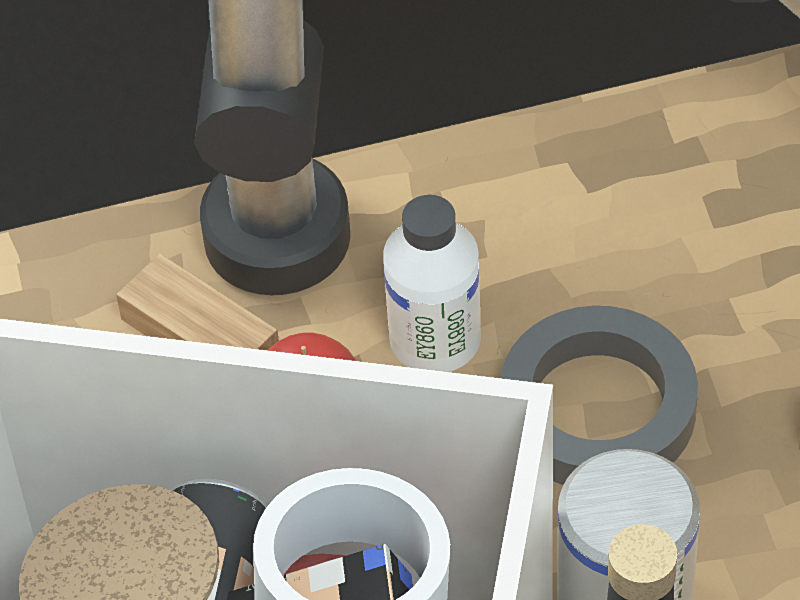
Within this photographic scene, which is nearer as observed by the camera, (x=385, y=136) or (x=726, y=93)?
(x=726, y=93)

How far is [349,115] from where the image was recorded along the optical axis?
2806 millimetres

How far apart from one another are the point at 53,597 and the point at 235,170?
0.310m

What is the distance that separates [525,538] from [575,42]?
1.521 meters

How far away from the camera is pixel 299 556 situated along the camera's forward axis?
146.2cm

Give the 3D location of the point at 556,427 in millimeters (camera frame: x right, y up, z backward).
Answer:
(89, -72, -1650)

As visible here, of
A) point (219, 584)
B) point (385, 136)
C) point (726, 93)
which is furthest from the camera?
point (385, 136)

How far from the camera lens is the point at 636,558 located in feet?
4.179

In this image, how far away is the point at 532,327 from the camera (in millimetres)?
1692

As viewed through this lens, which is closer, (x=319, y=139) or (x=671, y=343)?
(x=671, y=343)

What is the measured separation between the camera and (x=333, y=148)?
2.782 m

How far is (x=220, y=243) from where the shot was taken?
1.726 m

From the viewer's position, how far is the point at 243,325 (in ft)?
5.576

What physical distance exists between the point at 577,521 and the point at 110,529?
0.242m

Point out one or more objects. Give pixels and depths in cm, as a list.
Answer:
- bottle (432, 287): 163.9 cm
- block (189, 309): 170.8 cm

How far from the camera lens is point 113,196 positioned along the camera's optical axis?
108.59 inches

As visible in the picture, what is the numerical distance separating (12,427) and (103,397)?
67 millimetres

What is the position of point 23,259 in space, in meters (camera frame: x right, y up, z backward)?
(-0.229, 0.025, -1.768)
